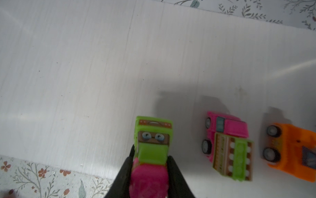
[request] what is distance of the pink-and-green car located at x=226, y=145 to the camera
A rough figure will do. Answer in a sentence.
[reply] Relative to the camera, the pink-and-green car located at x=226, y=145 sits at a depth of 0.10 m.
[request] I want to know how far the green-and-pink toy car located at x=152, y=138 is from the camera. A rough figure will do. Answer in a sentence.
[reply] The green-and-pink toy car located at x=152, y=138 lies at roughly 0.08 m from the camera.
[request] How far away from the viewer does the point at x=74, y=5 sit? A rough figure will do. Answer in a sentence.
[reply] The camera sees the point at x=74, y=5 at a depth of 0.13 m.
